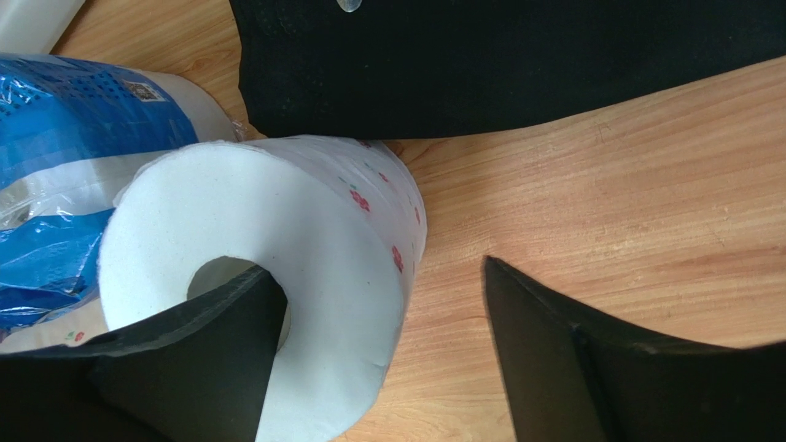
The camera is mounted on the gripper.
Q: Would you say the white roll near (x=301, y=204) is less than 70 millimeters from the gripper's fingertips? Return a boolean.
A: true
